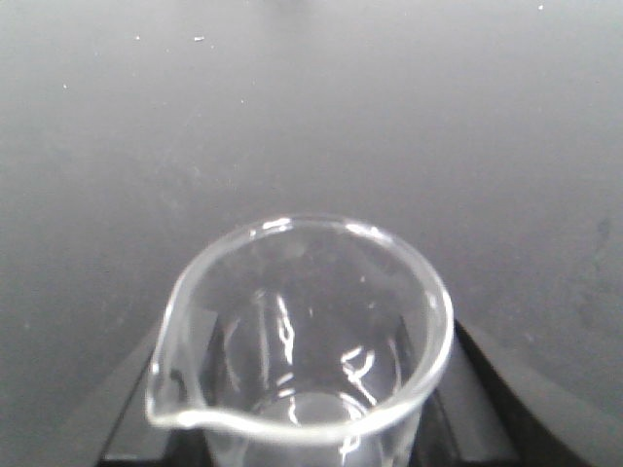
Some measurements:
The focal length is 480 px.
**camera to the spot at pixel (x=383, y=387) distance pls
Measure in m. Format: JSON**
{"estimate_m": 0.114}

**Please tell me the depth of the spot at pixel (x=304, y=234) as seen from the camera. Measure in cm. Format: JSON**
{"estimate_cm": 11.8}

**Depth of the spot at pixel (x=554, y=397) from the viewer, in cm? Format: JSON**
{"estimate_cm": 7.5}

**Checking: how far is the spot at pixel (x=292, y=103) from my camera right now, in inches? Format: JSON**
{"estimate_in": 12.0}

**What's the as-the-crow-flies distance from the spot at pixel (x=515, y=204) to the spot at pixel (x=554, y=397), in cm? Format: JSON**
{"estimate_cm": 16.9}

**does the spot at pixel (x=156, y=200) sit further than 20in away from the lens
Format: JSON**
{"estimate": false}

